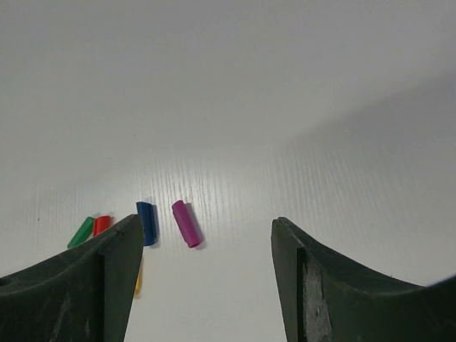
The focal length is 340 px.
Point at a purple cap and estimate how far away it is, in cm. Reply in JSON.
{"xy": [184, 219], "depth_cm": 28.9}
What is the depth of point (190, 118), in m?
0.32
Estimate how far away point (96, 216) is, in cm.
34.6
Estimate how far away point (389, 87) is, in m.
0.25
